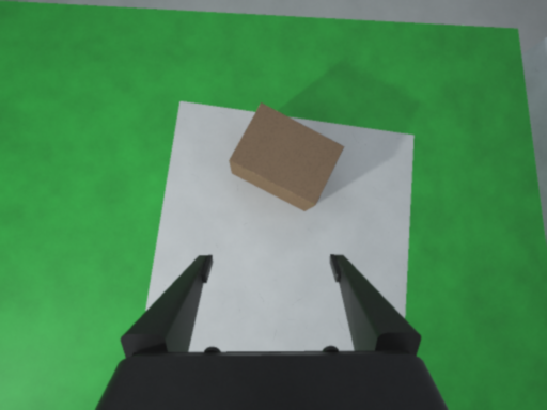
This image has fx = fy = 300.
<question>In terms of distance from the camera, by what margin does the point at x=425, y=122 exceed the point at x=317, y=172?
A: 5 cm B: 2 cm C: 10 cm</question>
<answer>C</answer>
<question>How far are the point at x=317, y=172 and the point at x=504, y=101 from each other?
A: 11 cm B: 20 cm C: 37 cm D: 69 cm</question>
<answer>C</answer>
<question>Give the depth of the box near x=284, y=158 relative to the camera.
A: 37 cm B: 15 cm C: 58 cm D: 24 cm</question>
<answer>A</answer>
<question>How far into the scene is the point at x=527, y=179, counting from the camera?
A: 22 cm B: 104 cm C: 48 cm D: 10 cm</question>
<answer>C</answer>
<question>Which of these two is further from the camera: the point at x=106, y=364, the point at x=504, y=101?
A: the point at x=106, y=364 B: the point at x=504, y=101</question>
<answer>B</answer>
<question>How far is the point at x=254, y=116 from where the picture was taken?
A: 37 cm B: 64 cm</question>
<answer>A</answer>
